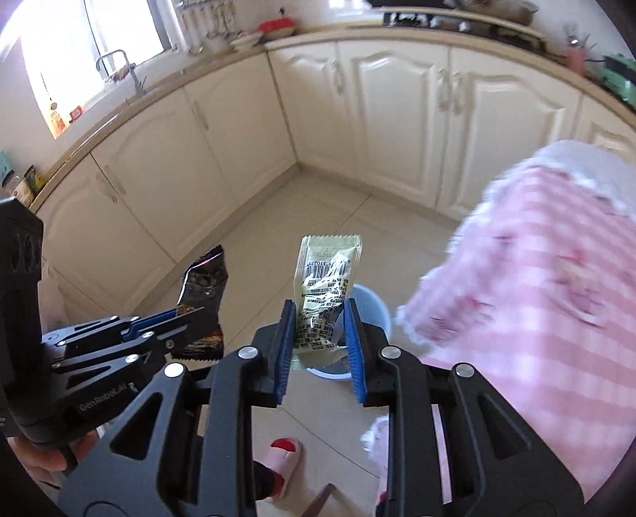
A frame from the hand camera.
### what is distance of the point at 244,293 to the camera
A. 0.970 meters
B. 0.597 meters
A

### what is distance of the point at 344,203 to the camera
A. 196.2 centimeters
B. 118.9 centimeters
B

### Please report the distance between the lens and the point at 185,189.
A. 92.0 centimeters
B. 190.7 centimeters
A

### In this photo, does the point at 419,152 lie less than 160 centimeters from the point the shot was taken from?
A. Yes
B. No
A

